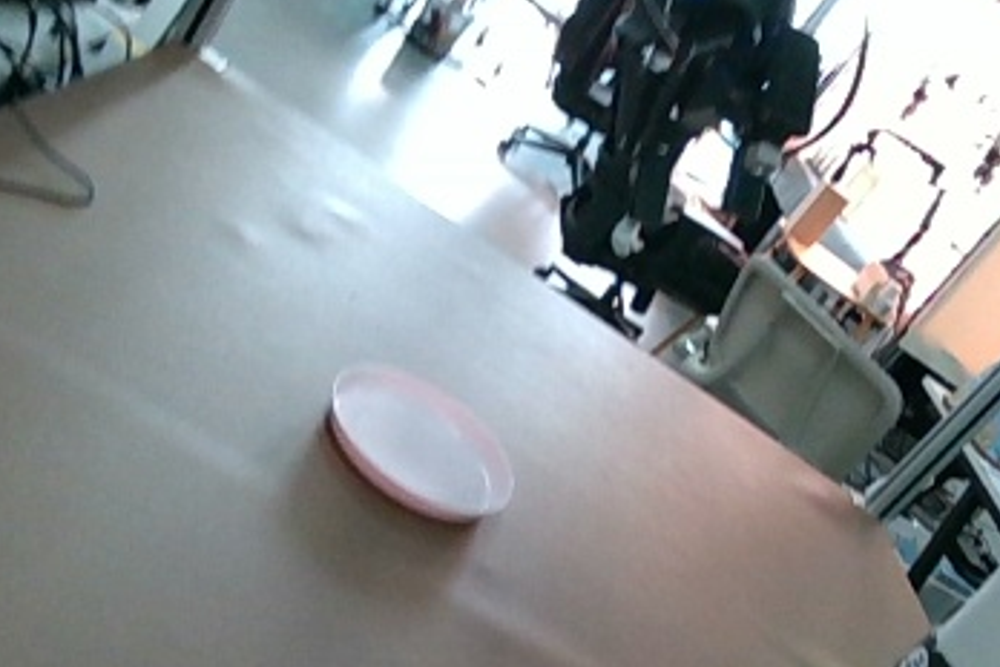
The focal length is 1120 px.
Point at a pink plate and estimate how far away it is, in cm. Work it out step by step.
Position in the image: (418, 444)
Edge pixels: (334, 388), (503, 501)
Size in the image = sqrt((503 - 334)^2 + (501 - 388)^2) = 203 px
True size ≈ 18.1 cm
Depth = focal length * true size / size in the image = 1120 * 18.1 / 203 = 99.9 cm
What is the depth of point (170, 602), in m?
0.690
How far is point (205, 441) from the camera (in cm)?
83.7
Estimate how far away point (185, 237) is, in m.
1.061
